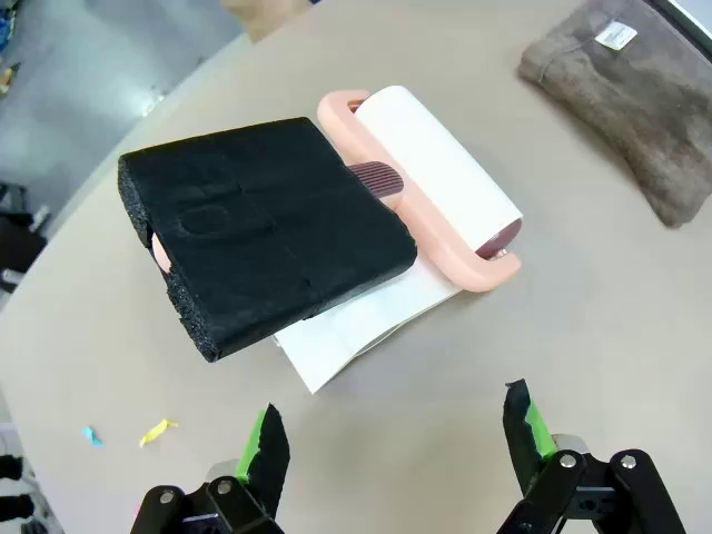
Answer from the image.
Kindly provide the distance between the black foam grip at (267, 228) and the spot at pixel (491, 172).
173 mm.
Which of the spot at pixel (19, 166) or the spot at pixel (167, 246) is the shorter distance from the camera?
The spot at pixel (167, 246).
Estimate depth: the black foam grip at (267, 228).
128 mm.
The spot at pixel (491, 172) is it farther from camera than the spot at pixel (190, 244)?
Yes.
